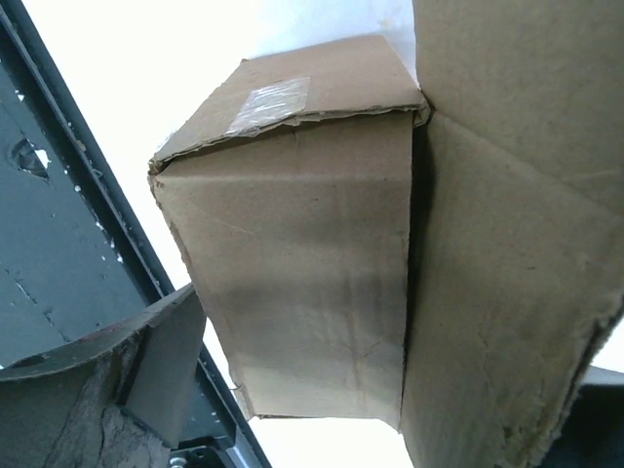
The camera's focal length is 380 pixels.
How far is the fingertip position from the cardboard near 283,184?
0.074 metres.
